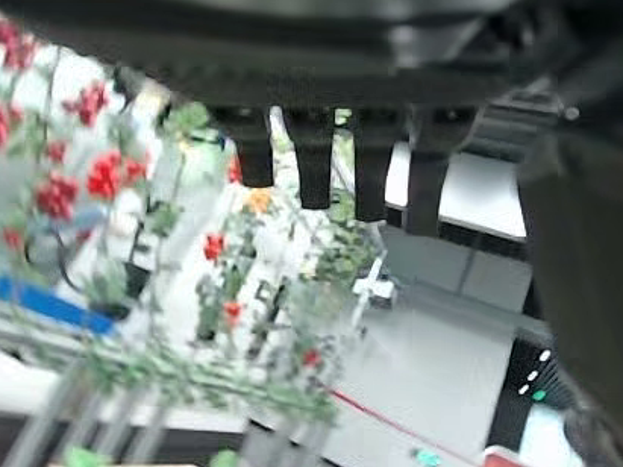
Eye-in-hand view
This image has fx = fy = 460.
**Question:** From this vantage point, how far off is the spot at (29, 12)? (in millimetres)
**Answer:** Around 56 mm.

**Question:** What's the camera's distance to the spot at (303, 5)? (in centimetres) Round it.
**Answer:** Around 5 cm.

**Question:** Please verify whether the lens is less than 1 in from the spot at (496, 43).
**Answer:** Nope.

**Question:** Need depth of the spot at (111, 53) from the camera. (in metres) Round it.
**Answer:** Around 0.06 m.

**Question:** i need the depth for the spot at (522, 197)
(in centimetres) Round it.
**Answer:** Around 7 cm.

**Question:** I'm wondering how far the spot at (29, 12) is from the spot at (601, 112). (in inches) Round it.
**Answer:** Around 3 in.

